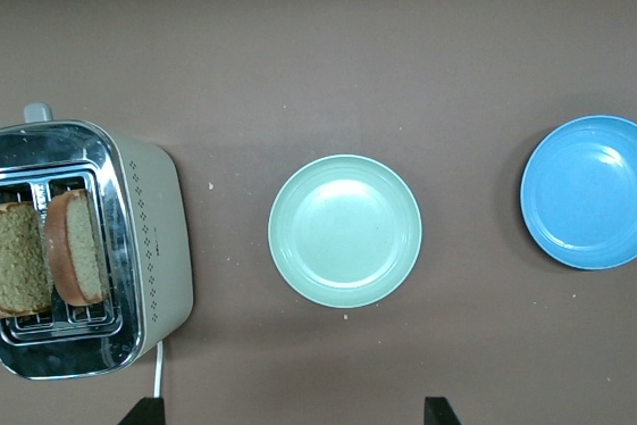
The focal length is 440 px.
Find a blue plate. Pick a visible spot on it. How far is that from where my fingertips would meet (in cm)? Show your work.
Where the fingertips would meet: at (296, 406), depth ≈ 16.4 cm
Blue plate: at (596, 194), depth ≈ 57.2 cm
Forward = object depth - fingertip depth = 57.2 - 16.4 = 40.8 cm
Right of the fingertips ≈ 36.8 cm
Down from the fingertips ≈ -12.1 cm
Total distance = sqrt(forward^2 + right^2 + down^2) = sqrt(40.8^2 + 36.8^2 + (-12.1)^2) = 56.3 cm
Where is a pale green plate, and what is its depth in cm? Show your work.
Pixel: (344, 232)
Edge pixels: (290, 285), (398, 177)
Size in pixels = sqrt((398 - 290)^2 + (285 - 177)^2) = 153 px
Real size ≈ 19.8 cm
Depth = focal length * real size / size in pixels = 440 * 19.8 / 153 = 56.9 cm
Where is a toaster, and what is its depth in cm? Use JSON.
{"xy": [36, 160], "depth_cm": 40.9}
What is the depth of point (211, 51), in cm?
57.8
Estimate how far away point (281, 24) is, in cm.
57.4
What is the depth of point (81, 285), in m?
0.382
